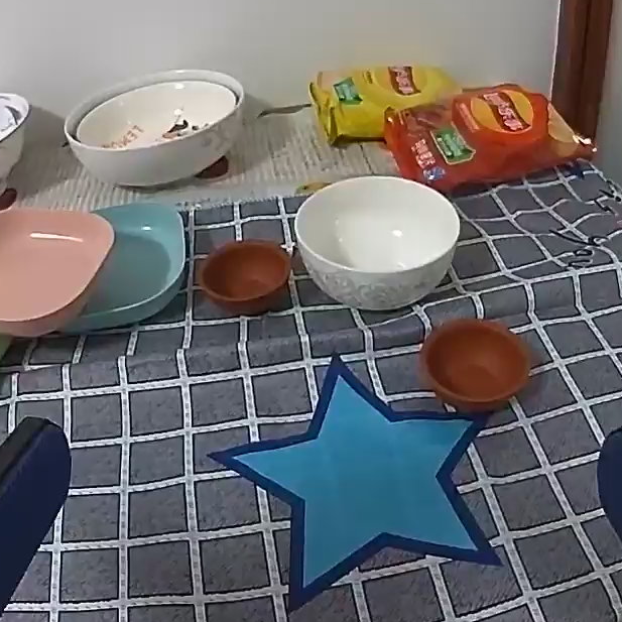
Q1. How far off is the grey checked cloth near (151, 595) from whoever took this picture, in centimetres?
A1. It's roughly 28.9 centimetres from the lens.

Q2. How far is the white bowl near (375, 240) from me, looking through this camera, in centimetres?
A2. The camera is 50.2 centimetres from the white bowl near (375, 240).

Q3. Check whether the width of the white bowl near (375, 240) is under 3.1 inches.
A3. no

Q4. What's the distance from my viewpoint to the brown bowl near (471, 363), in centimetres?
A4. 41.0 centimetres.

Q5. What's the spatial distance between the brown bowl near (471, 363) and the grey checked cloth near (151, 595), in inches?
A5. About 9.9 inches apart.

